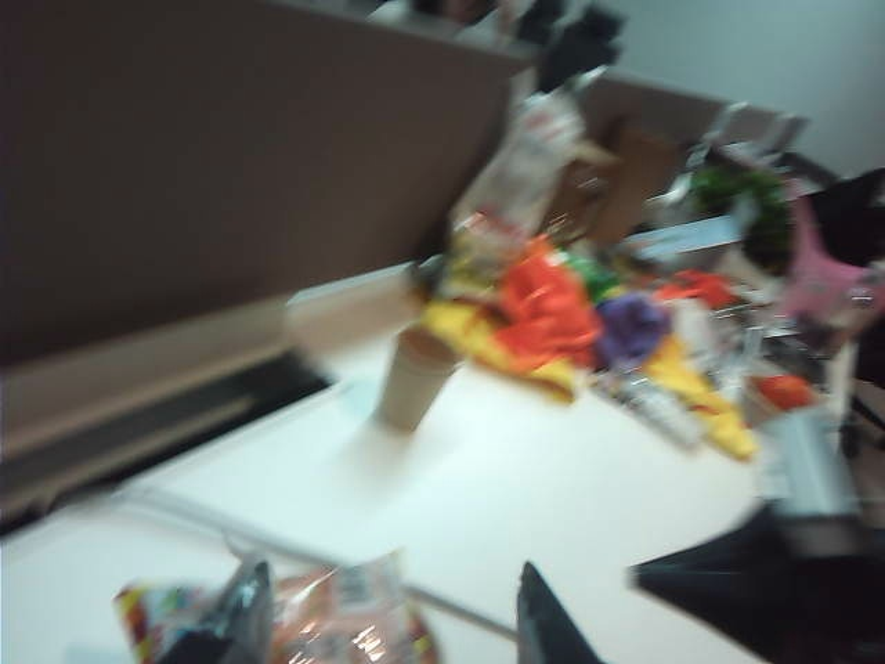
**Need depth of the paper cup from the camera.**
~644 millimeters

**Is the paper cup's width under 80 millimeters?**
yes

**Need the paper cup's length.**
~105 millimeters

